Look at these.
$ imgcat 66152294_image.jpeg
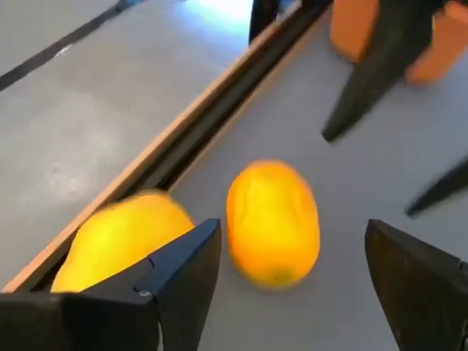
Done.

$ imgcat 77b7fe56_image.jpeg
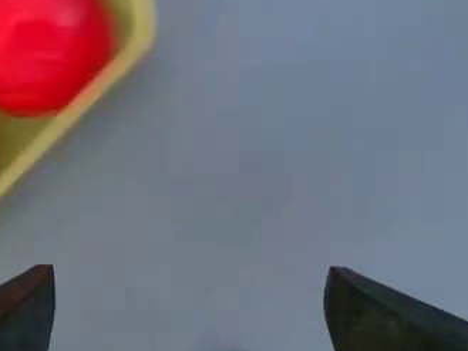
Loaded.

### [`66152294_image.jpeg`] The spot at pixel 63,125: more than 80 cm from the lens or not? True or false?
True

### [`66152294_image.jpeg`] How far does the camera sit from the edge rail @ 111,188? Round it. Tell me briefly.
21 cm.

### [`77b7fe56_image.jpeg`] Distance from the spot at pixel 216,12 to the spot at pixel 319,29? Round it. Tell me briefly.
Approximately 5 cm.

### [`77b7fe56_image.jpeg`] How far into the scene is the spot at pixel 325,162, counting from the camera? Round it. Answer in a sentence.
The camera is 23 cm from the spot at pixel 325,162.

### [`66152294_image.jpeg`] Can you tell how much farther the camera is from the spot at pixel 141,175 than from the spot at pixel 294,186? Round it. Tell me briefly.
Roughly 4 cm farther from the camera.

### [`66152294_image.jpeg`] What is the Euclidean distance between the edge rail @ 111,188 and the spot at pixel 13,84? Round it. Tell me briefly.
About 152 cm.

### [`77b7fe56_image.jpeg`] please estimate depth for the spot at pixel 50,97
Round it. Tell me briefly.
17 cm from the camera.

